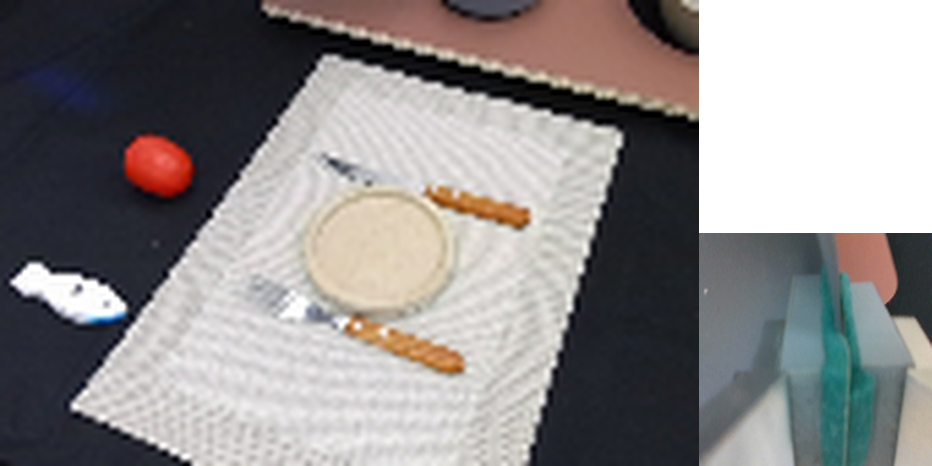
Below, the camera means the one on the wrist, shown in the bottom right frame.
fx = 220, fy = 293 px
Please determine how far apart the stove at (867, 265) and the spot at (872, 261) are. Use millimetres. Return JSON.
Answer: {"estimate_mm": 4}
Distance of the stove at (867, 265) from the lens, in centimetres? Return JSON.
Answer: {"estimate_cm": 16.0}
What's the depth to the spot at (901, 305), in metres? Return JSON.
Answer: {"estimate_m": 0.190}
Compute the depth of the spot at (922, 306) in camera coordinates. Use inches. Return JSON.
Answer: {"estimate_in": 7.5}
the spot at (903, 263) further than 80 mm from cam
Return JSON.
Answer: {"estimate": true}
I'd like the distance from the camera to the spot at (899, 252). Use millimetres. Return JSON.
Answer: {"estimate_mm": 177}
